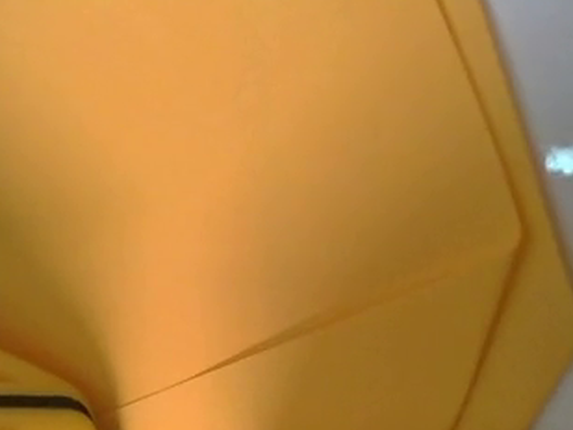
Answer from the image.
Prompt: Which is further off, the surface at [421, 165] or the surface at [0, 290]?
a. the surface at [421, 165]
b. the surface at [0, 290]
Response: b. the surface at [0, 290]

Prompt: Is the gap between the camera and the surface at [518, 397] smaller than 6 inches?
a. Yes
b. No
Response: a. Yes

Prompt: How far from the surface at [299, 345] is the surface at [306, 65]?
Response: 1 inch

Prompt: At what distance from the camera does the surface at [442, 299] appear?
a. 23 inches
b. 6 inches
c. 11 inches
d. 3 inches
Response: d. 3 inches

